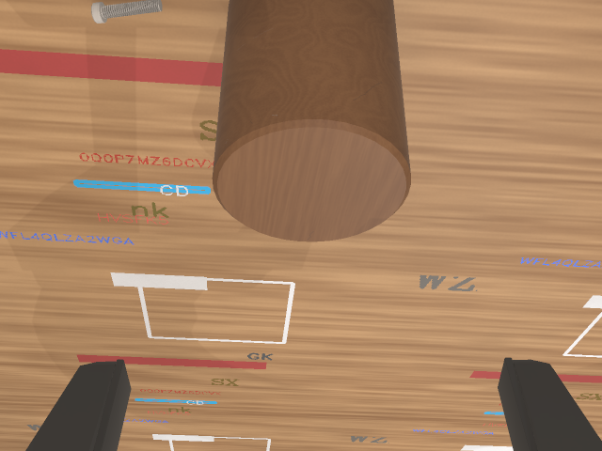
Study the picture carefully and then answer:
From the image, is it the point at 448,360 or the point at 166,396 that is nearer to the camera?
the point at 448,360

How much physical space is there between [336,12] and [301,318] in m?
0.23

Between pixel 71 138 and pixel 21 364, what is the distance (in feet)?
0.75

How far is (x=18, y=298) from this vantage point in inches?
15.04

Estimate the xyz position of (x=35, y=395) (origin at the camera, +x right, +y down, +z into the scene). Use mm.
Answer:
(-180, 115, 495)

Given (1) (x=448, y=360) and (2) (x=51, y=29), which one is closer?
(2) (x=51, y=29)

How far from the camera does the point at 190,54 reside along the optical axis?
0.795 ft

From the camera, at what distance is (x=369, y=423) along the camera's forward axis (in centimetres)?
53.7

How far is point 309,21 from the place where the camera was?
18.7 cm

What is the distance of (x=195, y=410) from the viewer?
0.52 m

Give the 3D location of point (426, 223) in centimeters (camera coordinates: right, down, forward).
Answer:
(5.5, -0.1, 32.3)

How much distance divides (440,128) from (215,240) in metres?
0.12

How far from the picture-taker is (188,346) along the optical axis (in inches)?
16.90

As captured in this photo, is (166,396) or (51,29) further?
(166,396)

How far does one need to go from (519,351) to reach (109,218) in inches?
9.95

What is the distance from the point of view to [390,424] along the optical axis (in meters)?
0.54

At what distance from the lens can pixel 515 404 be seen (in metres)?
0.12
